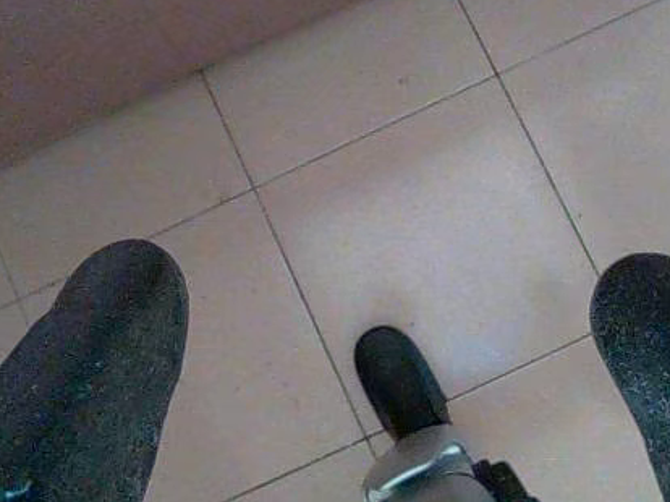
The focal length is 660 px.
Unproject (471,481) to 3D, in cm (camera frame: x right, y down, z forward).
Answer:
(7.2, 12.2, 34.1)

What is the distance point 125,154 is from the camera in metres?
0.720

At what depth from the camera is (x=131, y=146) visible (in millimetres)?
723

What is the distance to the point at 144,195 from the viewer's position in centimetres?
71.6

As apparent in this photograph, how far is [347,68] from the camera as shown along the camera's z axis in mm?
706

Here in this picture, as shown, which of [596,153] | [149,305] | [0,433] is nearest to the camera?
[0,433]

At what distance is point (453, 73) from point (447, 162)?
0.099m

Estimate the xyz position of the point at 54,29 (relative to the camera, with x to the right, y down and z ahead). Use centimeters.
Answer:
(-21.8, -17.2, 50.3)

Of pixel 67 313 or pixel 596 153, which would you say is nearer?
pixel 67 313

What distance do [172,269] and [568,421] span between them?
66.4 cm

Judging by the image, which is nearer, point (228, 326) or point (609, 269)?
point (609, 269)

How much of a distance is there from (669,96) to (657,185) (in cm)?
10.1

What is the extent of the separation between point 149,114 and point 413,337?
1.256 ft

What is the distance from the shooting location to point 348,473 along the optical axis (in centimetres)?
67.9

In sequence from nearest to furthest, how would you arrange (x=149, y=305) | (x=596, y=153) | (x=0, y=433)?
(x=0, y=433), (x=149, y=305), (x=596, y=153)

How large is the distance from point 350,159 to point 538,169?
0.679 feet

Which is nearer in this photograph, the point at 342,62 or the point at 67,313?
the point at 67,313

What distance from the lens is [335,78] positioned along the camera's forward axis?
705 millimetres

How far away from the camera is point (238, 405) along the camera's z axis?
2.278 ft

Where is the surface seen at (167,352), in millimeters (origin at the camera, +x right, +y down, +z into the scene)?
(-24, 15, 95)

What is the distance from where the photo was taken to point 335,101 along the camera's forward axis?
0.704 metres

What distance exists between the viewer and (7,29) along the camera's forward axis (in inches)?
18.84

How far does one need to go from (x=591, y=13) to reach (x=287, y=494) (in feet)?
2.035
